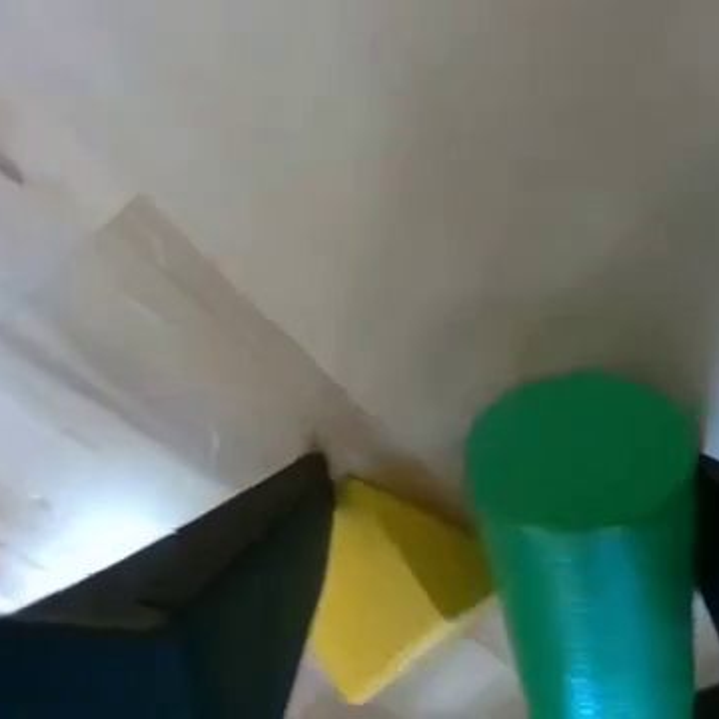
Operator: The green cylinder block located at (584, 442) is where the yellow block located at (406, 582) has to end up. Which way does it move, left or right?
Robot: Right.
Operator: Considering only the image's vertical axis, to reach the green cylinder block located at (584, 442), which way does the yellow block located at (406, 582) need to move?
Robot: Up.
